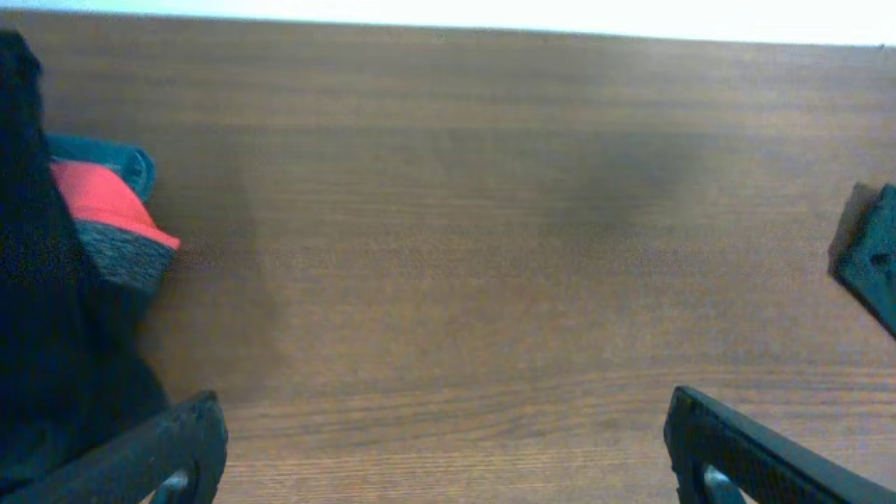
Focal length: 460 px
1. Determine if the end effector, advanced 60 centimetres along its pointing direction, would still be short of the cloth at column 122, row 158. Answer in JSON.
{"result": false}
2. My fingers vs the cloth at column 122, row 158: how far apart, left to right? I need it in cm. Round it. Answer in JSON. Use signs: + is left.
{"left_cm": 25}
